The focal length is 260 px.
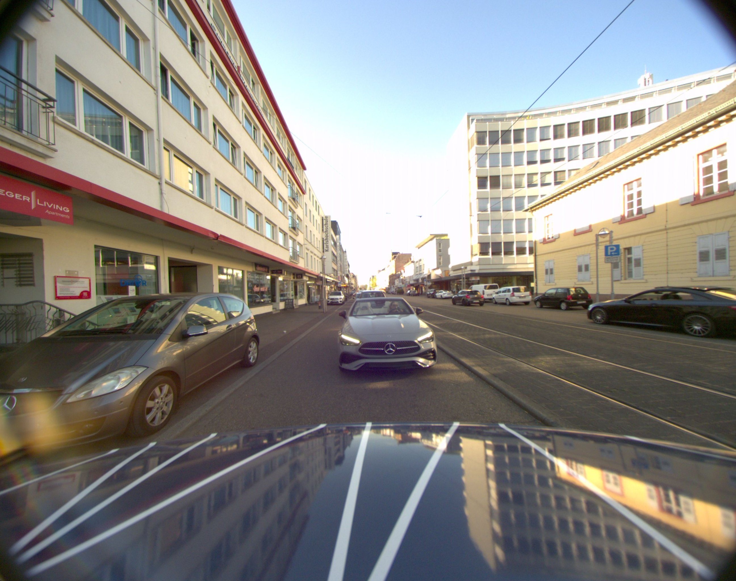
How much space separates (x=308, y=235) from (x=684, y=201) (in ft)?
98.8

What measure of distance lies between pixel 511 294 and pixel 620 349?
53.7ft

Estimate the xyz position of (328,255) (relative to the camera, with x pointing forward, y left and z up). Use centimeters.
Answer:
(4394, 701, 649)

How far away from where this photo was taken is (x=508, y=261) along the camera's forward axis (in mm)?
37161

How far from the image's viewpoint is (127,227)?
6.35 metres

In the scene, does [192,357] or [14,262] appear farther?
[14,262]

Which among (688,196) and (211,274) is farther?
(688,196)

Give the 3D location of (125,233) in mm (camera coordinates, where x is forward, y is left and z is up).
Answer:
(6852, 6473, 1582)

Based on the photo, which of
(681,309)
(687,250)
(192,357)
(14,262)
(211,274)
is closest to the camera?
(192,357)

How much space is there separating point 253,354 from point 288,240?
19.1m

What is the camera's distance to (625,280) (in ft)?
53.6

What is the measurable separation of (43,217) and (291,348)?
5.51 meters

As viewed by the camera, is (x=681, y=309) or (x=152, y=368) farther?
(x=681, y=309)

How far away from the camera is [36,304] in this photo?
17.0 ft

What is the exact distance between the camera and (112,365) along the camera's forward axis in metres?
2.76

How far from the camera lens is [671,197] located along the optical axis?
13.8m

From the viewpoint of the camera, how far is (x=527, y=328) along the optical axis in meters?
9.90

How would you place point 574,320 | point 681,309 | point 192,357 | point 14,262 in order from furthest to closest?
point 574,320
point 681,309
point 14,262
point 192,357

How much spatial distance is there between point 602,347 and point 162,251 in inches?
514

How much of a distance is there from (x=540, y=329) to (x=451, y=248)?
41.0 meters

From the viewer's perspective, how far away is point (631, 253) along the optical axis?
16.4 metres

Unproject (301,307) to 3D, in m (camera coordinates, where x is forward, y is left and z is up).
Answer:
(26.39, 6.91, -1.44)

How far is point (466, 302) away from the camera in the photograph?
22.4 metres
